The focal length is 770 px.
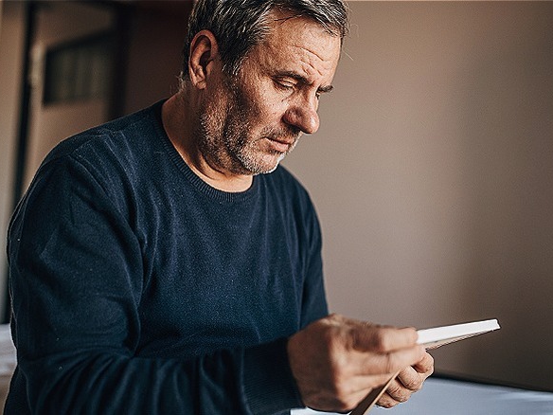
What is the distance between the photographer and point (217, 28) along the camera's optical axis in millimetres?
1260

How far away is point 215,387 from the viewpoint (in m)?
0.90

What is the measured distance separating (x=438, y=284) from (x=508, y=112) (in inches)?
28.1

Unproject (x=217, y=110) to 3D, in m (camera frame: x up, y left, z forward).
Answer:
(0.16, 0.10, 1.26)

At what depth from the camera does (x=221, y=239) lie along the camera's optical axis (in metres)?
1.26

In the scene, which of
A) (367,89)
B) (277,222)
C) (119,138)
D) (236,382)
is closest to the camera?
(236,382)

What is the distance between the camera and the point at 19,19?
15.2ft

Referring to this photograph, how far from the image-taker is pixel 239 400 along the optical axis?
0.89 m

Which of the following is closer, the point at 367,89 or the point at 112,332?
the point at 112,332

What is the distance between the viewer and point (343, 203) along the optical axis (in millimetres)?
3456

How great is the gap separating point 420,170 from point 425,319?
61cm

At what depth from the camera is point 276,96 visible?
1.23 m

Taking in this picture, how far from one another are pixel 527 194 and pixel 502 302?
0.40 m

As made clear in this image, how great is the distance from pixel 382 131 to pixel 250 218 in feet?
6.88

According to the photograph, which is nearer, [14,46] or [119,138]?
[119,138]

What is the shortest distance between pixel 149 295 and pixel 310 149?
2504 mm

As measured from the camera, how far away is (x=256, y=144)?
1.26m

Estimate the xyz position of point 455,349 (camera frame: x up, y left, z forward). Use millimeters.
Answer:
(-550, -697, 3033)

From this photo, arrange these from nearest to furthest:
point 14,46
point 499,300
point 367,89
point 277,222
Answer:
point 277,222 → point 499,300 → point 367,89 → point 14,46

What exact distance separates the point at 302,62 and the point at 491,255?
1.91m

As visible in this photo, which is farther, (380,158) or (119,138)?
(380,158)

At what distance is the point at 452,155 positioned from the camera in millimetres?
3070

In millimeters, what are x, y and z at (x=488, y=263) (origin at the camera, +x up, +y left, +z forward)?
(-211, -790, 2921)
